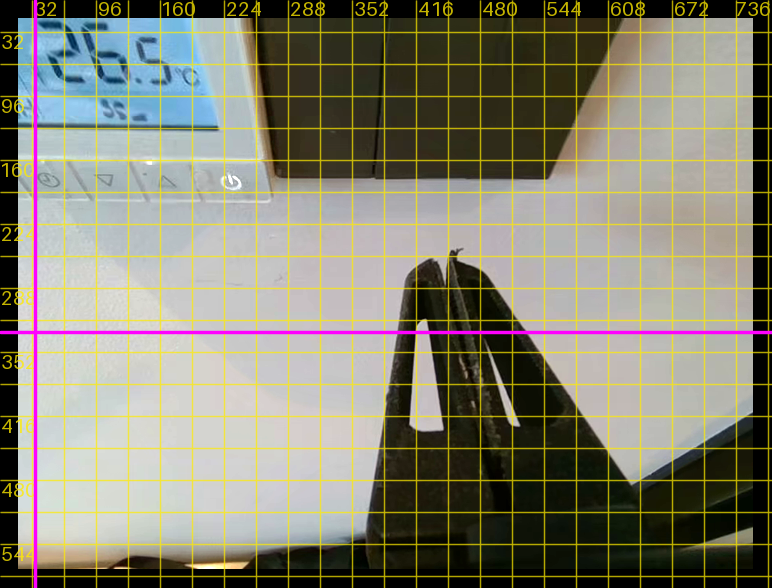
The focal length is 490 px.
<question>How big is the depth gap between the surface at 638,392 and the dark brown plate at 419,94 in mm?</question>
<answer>179 mm.</answer>
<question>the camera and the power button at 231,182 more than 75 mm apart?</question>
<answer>Yes.</answer>
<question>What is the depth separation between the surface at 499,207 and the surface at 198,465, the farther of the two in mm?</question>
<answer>179 mm.</answer>
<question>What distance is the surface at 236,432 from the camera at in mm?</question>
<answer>313 mm.</answer>
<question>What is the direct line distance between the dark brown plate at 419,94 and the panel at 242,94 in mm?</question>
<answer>44 mm.</answer>
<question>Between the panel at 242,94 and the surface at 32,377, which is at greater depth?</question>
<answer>The surface at 32,377.</answer>
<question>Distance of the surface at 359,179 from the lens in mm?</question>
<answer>162 mm.</answer>
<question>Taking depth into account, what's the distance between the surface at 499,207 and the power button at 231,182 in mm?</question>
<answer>92 mm.</answer>
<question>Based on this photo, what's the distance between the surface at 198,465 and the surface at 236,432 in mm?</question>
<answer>70 mm.</answer>
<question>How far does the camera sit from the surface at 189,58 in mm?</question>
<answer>109 mm.</answer>
